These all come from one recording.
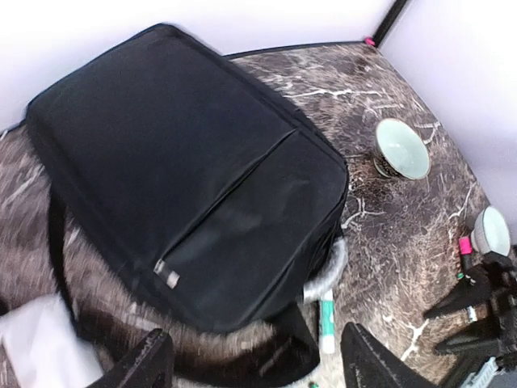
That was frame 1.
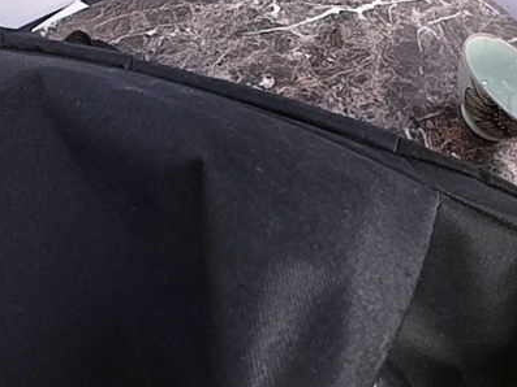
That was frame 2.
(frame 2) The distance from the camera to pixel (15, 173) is 170 mm.
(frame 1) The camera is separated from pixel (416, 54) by 620 mm.
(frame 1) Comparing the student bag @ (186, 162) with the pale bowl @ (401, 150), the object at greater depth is the pale bowl.
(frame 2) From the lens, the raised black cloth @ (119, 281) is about 154 mm away.
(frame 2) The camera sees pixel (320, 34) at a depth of 413 mm.
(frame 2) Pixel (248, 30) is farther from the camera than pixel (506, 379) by 203 mm.
